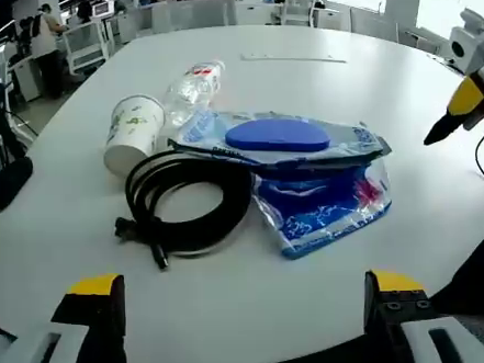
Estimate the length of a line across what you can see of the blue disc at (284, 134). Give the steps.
Actual size ≈ 10.7 cm
Edge pixels: (226, 133), (327, 136)
Size in the image = √((327 - 226)² + (136 - 133)²) = 101 px
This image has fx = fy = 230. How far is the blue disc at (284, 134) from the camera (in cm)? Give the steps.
Distance = focal length · actual size / size in the image = 230 · 10.7 / 101 = 24.4 cm
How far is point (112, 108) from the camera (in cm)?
36.8
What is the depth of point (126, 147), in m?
0.202
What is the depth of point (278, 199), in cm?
19.0
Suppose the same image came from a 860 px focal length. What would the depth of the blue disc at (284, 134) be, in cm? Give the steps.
Distance = focal length · actual size / size in the image = 860 · 10.7 / 101 = 91.1 cm
